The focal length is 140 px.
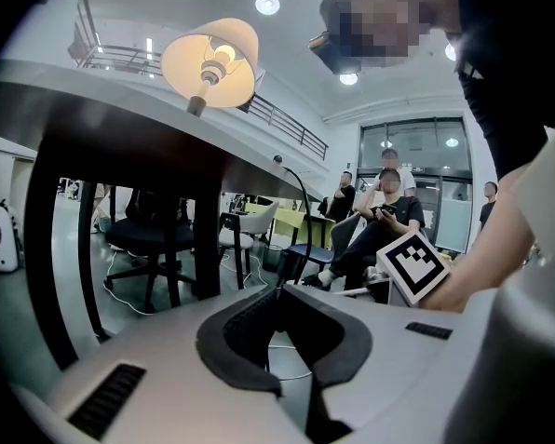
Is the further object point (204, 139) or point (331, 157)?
point (331, 157)

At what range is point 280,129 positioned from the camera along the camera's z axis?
3.641 meters

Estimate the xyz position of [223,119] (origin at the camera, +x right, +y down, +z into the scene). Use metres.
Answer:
(-1.178, -2.238, 2.564)

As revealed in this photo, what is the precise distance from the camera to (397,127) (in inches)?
122.92

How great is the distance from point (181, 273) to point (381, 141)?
5.766 m

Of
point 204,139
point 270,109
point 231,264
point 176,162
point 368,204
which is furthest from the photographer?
point 270,109

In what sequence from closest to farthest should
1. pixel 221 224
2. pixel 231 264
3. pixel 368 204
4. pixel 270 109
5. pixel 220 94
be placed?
pixel 220 94, pixel 221 224, pixel 368 204, pixel 231 264, pixel 270 109

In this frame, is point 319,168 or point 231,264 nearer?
point 231,264

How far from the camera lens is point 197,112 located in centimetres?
19.9

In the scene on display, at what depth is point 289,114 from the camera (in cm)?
367.1

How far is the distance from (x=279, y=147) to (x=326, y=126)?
9.108ft

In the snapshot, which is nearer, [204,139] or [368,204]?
[204,139]

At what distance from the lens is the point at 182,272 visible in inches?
42.42

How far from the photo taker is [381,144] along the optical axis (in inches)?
140.16

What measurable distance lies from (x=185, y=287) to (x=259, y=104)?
427.4 centimetres

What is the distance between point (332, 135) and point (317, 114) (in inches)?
39.45

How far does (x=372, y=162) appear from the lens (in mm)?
3807

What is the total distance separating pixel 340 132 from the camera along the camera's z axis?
4.396m

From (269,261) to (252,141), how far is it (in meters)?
3.077

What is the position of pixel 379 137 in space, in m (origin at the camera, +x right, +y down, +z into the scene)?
(3.348, -2.776, 3.588)

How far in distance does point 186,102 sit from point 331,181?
15.282 feet

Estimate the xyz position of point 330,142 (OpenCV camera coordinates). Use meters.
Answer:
(1.991, -3.001, 4.719)

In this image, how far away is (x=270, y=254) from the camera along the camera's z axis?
1.565m
